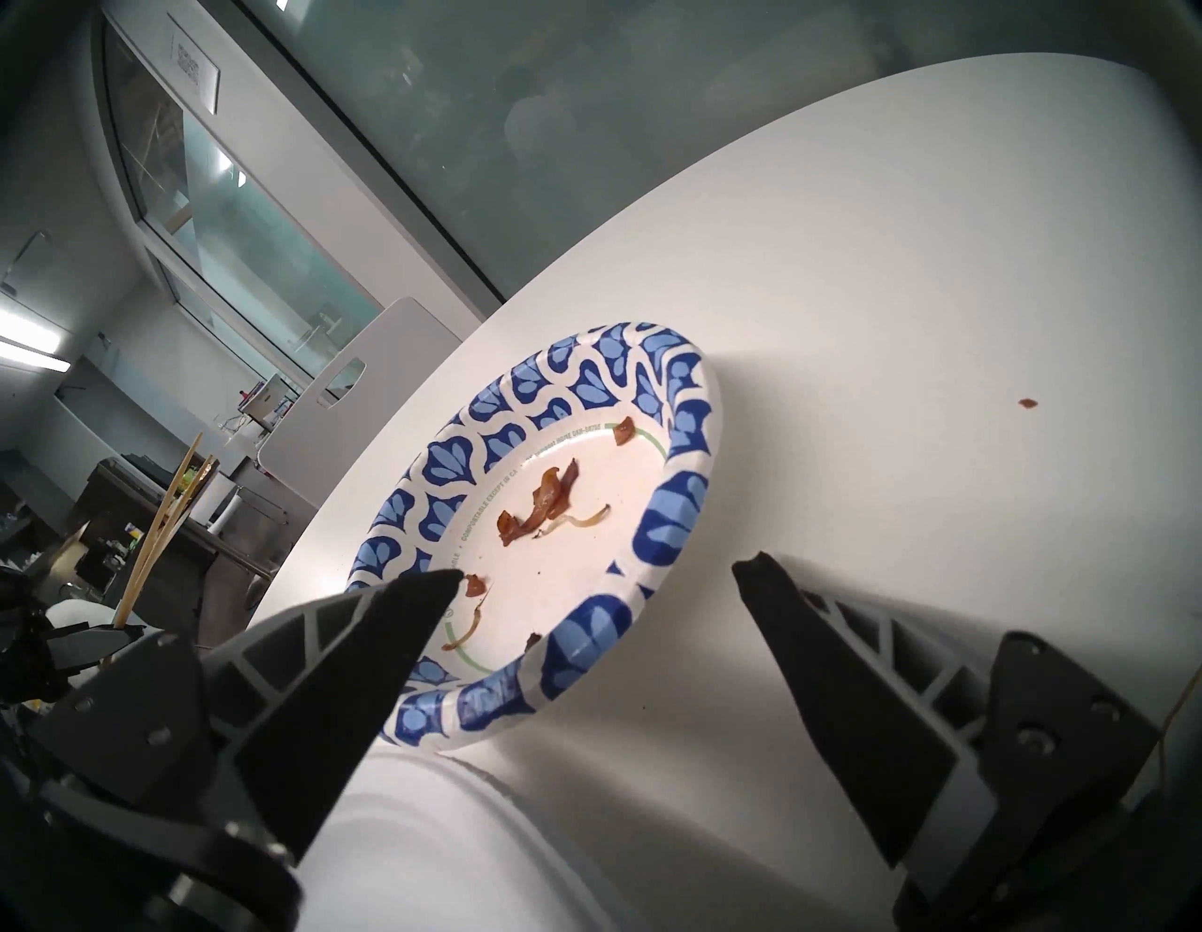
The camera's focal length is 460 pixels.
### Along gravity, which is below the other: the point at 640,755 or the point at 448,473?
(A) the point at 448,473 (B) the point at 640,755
B

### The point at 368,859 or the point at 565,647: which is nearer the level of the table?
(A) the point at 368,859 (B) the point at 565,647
A

